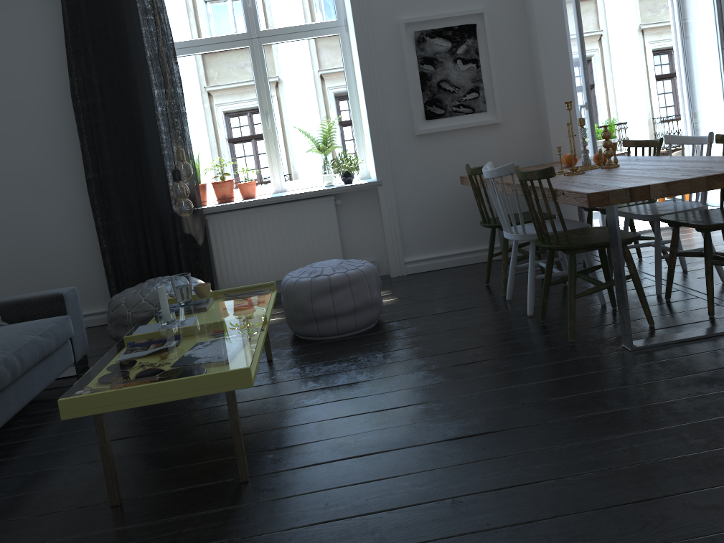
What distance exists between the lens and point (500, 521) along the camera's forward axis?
1.77 metres

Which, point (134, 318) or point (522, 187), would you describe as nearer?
point (522, 187)

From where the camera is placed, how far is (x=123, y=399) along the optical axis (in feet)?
6.68

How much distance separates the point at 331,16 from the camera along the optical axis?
5.08 meters

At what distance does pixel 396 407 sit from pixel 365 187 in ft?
8.39

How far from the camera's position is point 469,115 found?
4.84 m

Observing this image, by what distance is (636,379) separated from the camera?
2.50 m

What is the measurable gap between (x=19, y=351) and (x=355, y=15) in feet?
10.5

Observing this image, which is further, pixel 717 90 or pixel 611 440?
pixel 717 90

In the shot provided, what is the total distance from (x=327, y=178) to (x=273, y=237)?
0.65m

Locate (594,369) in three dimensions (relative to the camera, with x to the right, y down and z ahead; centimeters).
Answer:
(95, 40, 265)

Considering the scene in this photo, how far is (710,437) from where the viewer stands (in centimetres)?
201

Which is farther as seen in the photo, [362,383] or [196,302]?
[196,302]

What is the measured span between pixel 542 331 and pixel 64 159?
363 centimetres

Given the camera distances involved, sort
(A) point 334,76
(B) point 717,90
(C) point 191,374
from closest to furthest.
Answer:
(A) point 334,76 < (C) point 191,374 < (B) point 717,90

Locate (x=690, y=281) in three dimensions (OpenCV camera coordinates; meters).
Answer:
(1.88, 0.05, 3.64)

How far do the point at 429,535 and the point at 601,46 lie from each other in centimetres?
1346

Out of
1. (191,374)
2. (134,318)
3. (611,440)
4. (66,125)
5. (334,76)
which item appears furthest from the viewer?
(191,374)

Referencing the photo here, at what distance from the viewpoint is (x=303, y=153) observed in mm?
5270

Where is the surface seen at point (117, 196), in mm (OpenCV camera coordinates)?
(-1792, -546, 4590)

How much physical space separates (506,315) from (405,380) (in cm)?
96

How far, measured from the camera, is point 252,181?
4976mm

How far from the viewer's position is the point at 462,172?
4916 millimetres
